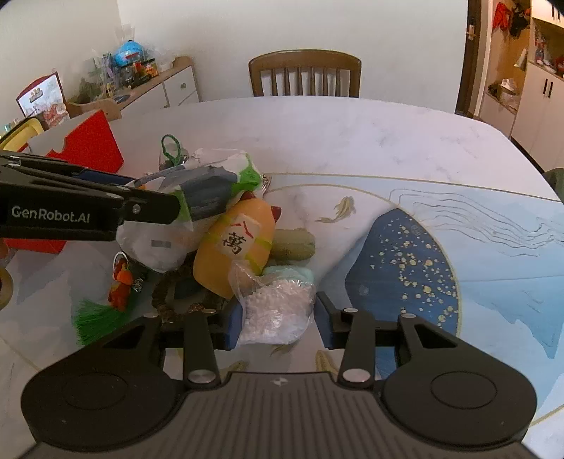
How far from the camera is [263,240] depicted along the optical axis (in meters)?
0.173

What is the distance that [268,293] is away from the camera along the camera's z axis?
0.124 metres

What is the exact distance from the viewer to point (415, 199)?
0.264 meters

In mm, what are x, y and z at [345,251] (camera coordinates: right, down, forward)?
(58, 14, 225)

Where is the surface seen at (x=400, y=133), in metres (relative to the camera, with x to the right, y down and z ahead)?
(0.194, -0.162, 0.367)

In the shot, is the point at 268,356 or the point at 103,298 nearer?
the point at 268,356

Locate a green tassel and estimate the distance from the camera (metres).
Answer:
(120, 282), 0.195 metres

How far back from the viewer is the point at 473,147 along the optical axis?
341 millimetres

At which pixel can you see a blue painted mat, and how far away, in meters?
(441, 254), 0.211 meters

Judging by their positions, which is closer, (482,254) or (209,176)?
(209,176)

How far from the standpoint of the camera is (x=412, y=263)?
209mm

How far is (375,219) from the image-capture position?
9.73 inches

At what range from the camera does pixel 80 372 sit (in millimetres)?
46

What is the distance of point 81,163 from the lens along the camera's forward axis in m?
0.287

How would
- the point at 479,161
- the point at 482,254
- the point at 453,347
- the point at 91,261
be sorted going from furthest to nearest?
the point at 479,161 → the point at 91,261 → the point at 482,254 → the point at 453,347

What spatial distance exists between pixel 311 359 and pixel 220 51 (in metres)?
1.229

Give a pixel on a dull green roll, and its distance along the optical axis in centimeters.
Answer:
[293,244], 21.2 centimeters

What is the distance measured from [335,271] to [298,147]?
0.206m

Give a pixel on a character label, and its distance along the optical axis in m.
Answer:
[233, 244], 0.164 m

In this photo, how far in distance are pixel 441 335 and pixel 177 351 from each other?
0.175 m

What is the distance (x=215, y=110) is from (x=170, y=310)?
435 mm

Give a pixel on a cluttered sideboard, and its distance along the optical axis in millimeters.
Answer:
[149, 84], 752 millimeters

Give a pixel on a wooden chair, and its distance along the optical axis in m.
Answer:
(305, 74), 0.940 m
